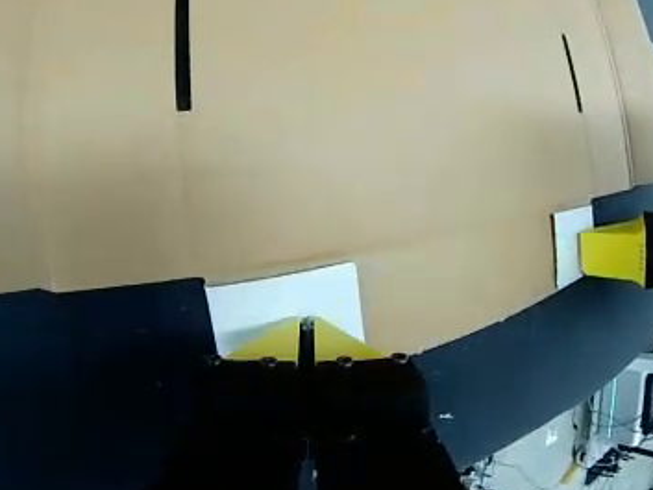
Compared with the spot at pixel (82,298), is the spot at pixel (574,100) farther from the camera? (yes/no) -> Yes
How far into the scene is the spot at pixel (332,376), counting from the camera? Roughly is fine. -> The depth of the spot at pixel (332,376) is 8 cm.
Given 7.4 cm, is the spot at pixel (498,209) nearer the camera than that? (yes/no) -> No
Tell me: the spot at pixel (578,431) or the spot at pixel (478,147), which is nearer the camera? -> Between the spot at pixel (578,431) and the spot at pixel (478,147), the one more in the foreground is the spot at pixel (478,147).
